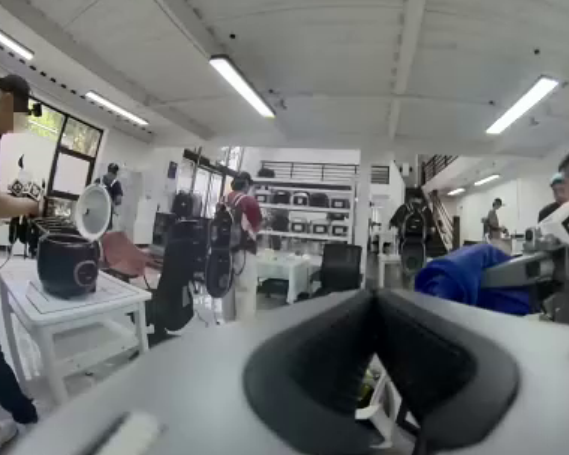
In this image, the depth of the spot at pixel (384, 113) is roughly 2.7 m.
The estimated depth of the spot at pixel (285, 60) from the camera is 2.1 m.
Comparing the spot at pixel (553, 225) and the spot at pixel (339, 48), the more distant object is the spot at pixel (339, 48).
The spot at pixel (222, 95) is more remote from the camera than the spot at pixel (551, 105) by 1.9 m.
The scene depth at the spot at pixel (550, 50) is 0.6 m.
The direct distance between the spot at pixel (551, 105) and the spot at pixel (553, 225) works out to 3.2 m.
